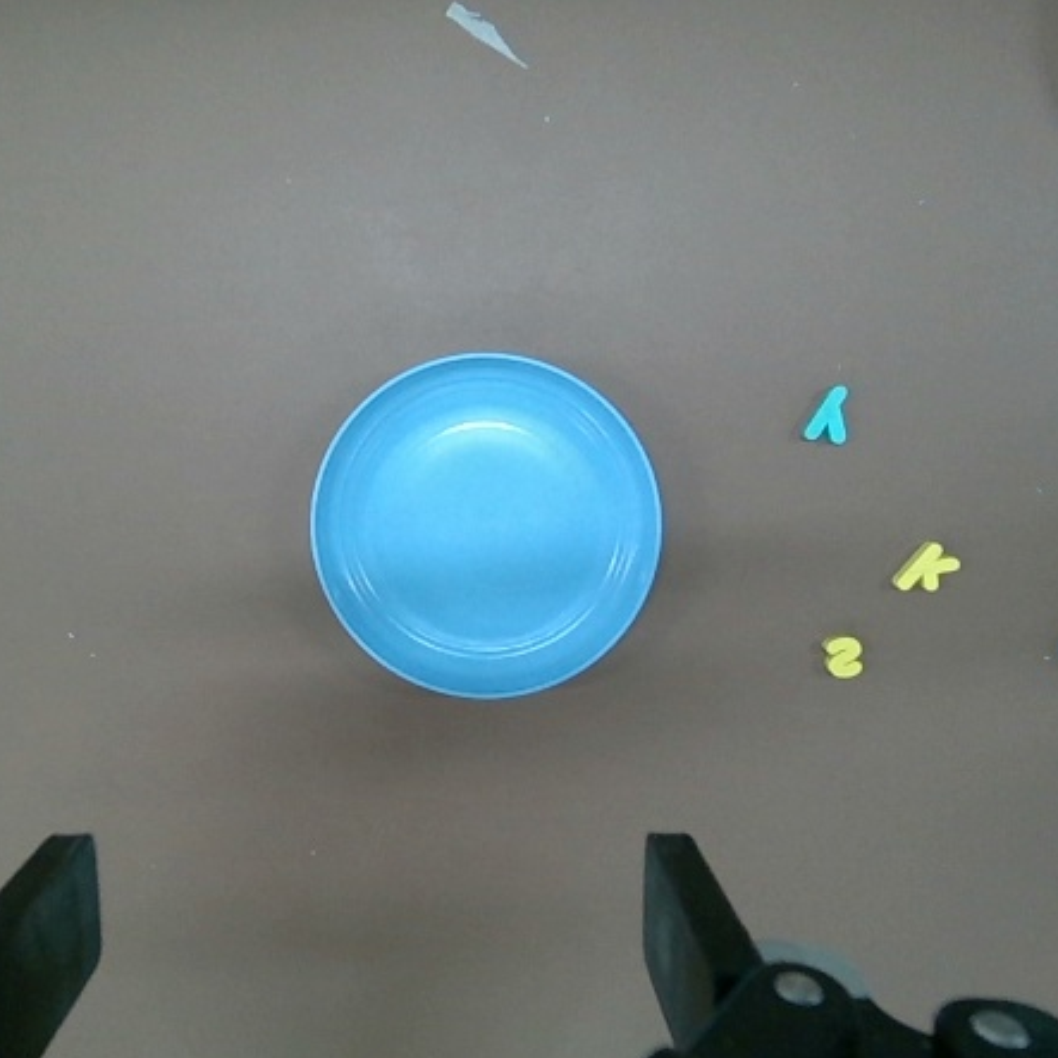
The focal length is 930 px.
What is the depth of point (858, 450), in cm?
53.1
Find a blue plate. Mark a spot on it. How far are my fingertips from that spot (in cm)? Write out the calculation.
Where the fingertips would meet: at (374, 854), depth ≈ 16.4 cm
Blue plate: at (486, 495), depth ≈ 53.9 cm
Forward = object depth - fingertip depth = 53.9 - 16.4 = 37.5 cm
Right of the fingertips ≈ 4.1 cm
Down from the fingertips ≈ -6.7 cm
Total distance = √(forward² + right² + down²) = √(37.5² + 4.1² + (-6.7)²) = 38.3 cm
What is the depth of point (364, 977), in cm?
59.1
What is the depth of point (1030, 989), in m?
0.57
